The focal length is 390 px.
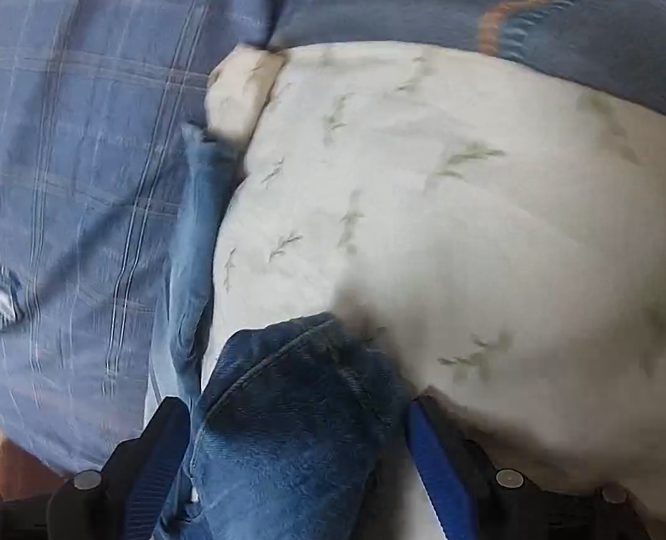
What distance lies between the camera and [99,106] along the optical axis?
0.342 meters

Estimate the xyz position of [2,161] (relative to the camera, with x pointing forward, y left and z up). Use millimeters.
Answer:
(355, 426, 156)

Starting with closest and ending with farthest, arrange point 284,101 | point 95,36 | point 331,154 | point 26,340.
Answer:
1. point 331,154
2. point 284,101
3. point 95,36
4. point 26,340

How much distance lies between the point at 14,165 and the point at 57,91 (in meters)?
0.124

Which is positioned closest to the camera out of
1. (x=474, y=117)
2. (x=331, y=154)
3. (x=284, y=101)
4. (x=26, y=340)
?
(x=474, y=117)

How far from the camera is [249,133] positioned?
0.257m

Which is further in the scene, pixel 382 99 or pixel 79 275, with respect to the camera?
pixel 79 275

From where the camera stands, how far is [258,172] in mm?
245

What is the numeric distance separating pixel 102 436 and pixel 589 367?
0.822 metres

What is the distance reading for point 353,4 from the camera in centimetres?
16.2

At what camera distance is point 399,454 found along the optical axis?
110 millimetres

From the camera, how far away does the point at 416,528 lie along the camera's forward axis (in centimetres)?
10.3

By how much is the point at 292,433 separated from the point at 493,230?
8.0cm

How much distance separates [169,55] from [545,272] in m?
0.388

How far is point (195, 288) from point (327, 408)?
19.6cm

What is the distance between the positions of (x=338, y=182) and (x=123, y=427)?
68.0cm

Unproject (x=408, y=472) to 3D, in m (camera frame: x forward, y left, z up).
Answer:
(0.108, -0.025, -0.063)

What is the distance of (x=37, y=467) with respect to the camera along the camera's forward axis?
869 mm

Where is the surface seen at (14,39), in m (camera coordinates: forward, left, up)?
(0.280, 0.366, 0.292)

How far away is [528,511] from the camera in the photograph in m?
0.059

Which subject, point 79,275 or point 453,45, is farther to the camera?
point 79,275

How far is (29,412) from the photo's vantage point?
0.603 m

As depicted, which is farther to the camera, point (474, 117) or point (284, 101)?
point (284, 101)
